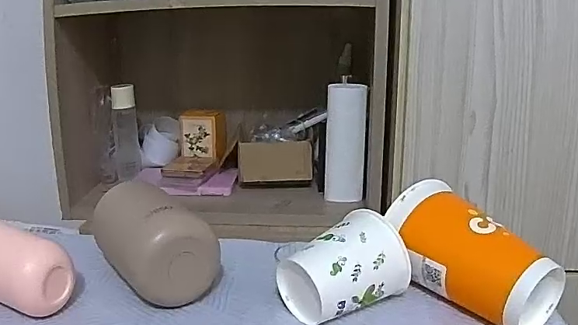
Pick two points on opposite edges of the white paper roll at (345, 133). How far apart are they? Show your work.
True span ≈ 18.3 cm
Edges: (343, 201), (348, 83)
Span in pixels = sqrt((348 - 343)^2 + (201 - 83)^2) = 118 px
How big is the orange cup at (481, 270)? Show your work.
True span ≈ 15.4 cm
Edges: (391, 205), (549, 318)
Span in pixels = sqrt((549 - 391)^2 + (318 - 205)^2) = 194 px
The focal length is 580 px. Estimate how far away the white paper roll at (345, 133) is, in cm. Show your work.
Distance = focal length * true span / span in pixels = 580 * 18.3 / 118 = 89.9 cm
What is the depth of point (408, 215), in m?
0.456
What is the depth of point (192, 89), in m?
1.049
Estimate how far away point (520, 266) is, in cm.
39.6
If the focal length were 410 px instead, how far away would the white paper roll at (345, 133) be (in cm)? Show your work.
Distance = focal length * true span / span in pixels = 410 * 18.3 / 118 = 63.6 cm
